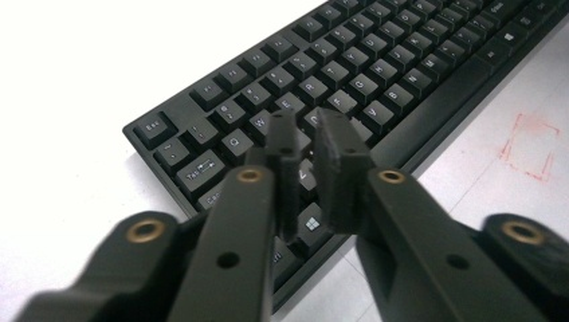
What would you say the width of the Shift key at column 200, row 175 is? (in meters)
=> 0.016 meters
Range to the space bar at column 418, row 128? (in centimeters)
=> I'd estimate 16.2 centimeters.
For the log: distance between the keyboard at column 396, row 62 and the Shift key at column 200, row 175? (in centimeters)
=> About 13.8 centimeters apart.
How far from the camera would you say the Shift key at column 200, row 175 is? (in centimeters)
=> Around 14.6 centimeters.
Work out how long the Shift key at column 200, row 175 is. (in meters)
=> 0.024 meters, roughly.
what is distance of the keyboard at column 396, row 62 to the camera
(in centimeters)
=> 18.4 centimeters from the camera.
